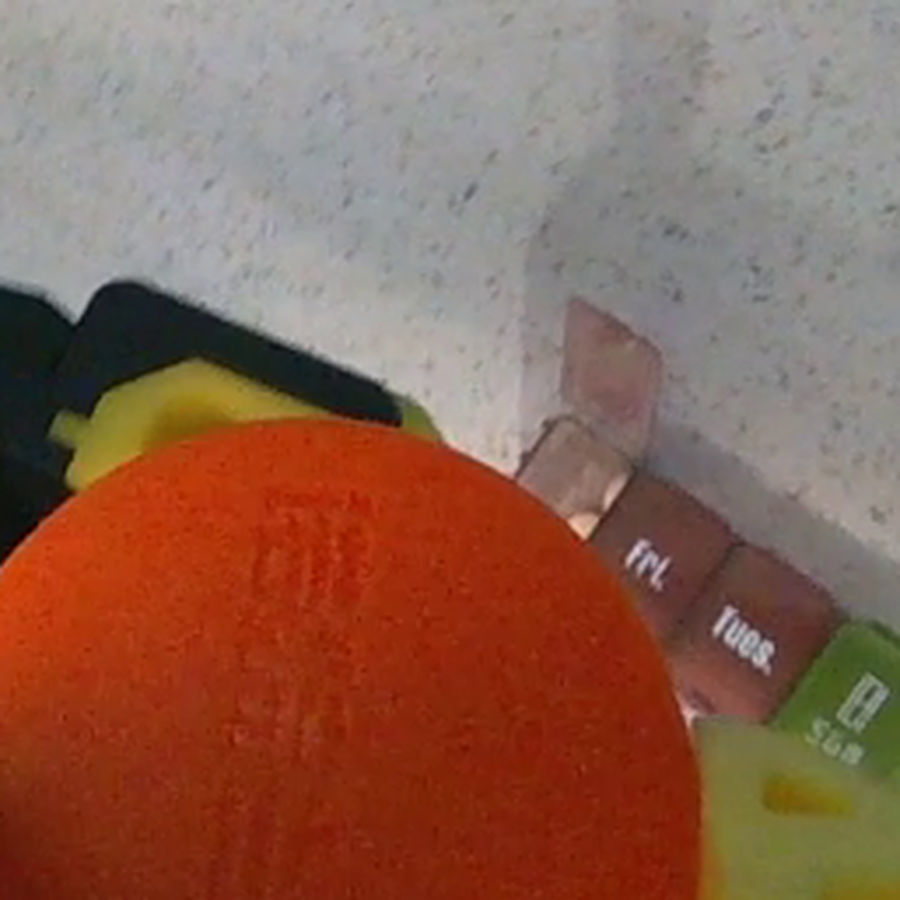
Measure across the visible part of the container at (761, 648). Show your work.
Physical span: about 2.6 cm
Opposite edges: (698, 606), (800, 674)
Span in pixels = sqrt((800 - 698)^2 + (674 - 606)^2) = 123 px
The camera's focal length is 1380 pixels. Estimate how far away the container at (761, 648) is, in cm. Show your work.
Distance = focal length * physical span / span in pixels = 1380 * 2.6 / 123 = 29.2 cm
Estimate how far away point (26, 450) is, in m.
0.159
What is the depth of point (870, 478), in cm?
33.1
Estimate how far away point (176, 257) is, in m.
0.456
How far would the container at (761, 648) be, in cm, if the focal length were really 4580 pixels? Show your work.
Distance = focal length * physical span / span in pixels = 4580 * 2.6 / 123 = 96.8 cm
